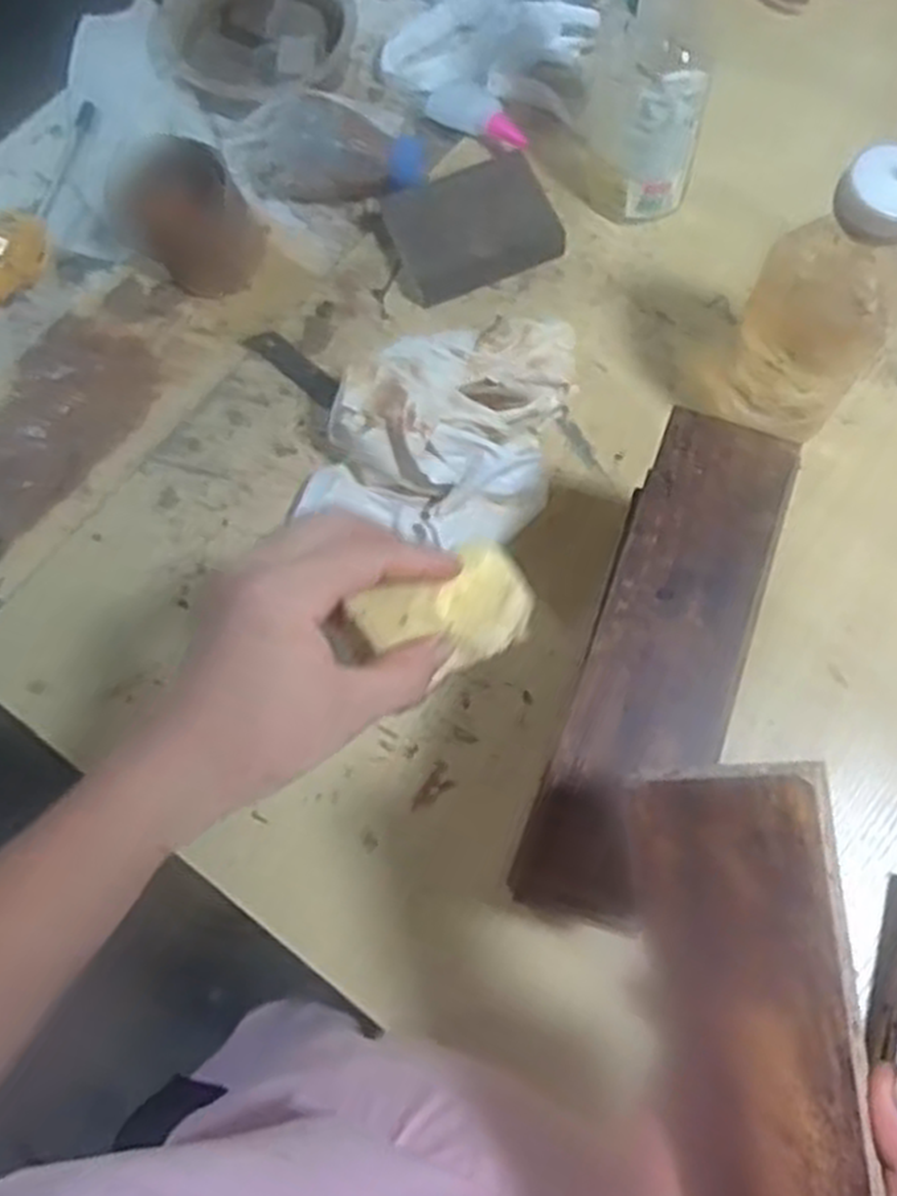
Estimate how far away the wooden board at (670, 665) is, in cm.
41.7
